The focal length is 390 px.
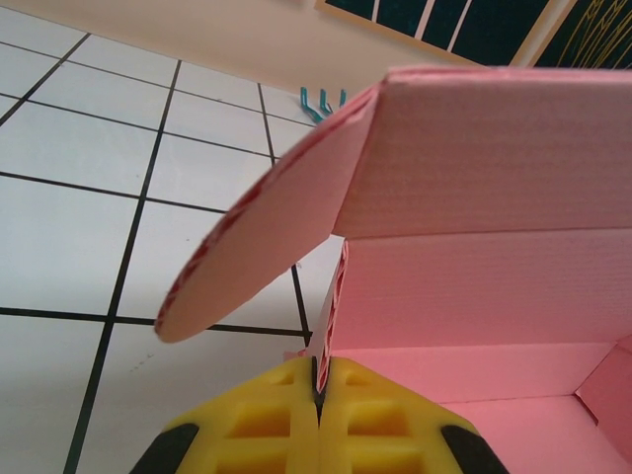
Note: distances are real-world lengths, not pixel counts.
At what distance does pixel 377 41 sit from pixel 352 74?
55 millimetres

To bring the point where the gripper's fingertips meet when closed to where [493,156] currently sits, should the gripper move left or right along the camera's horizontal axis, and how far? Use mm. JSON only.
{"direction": "right", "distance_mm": 25}

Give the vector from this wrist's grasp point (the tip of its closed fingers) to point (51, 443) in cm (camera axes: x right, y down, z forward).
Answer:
(-9.6, 3.9, 4.5)

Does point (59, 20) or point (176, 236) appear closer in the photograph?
point (176, 236)

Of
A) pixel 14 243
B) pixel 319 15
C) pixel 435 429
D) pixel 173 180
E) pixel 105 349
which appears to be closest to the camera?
pixel 435 429

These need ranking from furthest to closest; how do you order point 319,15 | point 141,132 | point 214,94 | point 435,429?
1. point 319,15
2. point 214,94
3. point 141,132
4. point 435,429

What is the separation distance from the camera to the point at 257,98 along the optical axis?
18.51 inches

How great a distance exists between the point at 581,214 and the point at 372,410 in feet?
0.18

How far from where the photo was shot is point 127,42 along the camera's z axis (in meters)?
0.47

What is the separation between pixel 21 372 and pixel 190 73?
0.39 metres

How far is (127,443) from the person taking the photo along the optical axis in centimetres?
14.7

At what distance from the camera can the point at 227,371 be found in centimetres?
18.4

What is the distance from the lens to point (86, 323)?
17.8cm

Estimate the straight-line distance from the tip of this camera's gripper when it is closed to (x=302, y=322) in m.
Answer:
0.13

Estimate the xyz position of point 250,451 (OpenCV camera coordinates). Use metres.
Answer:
(-0.010, 0.032, 0.058)

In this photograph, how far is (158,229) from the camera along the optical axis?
241mm

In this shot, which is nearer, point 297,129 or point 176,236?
point 176,236

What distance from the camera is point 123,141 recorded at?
301 millimetres

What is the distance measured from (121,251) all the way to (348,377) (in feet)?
0.59

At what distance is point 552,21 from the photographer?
1.869 ft

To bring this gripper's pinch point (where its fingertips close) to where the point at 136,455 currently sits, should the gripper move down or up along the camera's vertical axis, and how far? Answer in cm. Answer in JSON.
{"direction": "down", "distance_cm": 4.7}

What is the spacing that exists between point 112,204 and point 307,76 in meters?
0.39

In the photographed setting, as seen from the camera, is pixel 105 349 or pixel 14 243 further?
pixel 14 243

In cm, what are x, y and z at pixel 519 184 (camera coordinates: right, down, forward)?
(3.4, -0.9, 6.3)

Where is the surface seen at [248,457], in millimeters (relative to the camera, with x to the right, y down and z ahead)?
(-10, 33, 58)

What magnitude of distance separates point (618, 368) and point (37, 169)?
0.32 meters

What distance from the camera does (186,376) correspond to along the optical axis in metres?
0.17
